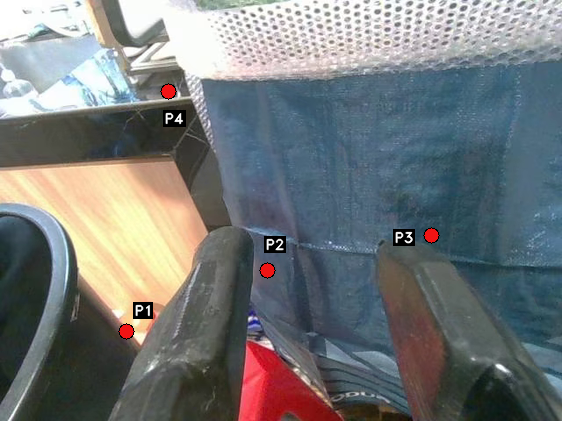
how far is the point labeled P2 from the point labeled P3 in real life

23.1 centimetres

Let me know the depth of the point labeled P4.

50.5 centimetres

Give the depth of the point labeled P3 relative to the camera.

36.4 centimetres

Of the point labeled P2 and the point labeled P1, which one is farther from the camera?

the point labeled P2

